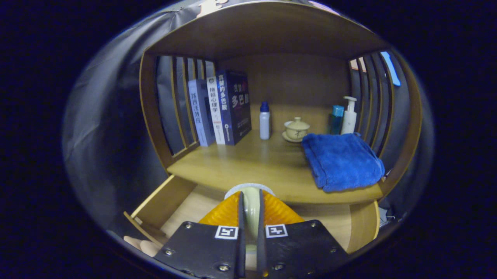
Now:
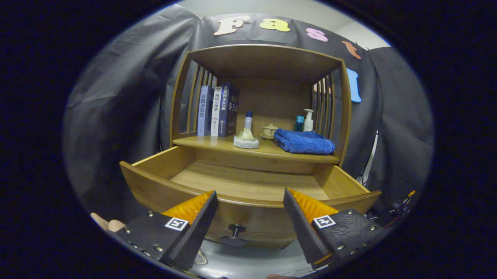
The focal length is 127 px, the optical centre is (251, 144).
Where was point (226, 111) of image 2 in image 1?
[228, 110]
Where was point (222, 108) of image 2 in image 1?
[222, 107]
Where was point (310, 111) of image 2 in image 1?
[351, 99]
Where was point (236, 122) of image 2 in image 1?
[250, 116]
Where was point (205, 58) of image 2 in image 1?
[178, 45]
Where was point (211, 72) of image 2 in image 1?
[200, 57]
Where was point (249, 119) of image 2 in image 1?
[265, 115]
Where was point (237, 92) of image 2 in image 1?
[244, 77]
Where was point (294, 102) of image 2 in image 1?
[327, 81]
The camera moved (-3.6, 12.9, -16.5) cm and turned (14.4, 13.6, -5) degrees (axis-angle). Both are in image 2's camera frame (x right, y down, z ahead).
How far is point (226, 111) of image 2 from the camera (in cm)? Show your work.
In image 1: (228, 110)
Lens distortion: too large to triangulate
Depth by eye ≈ 51.0 cm
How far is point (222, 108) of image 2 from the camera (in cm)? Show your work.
In image 1: (222, 107)
Lens distortion: too large to triangulate
Depth by eye ≈ 50.9 cm
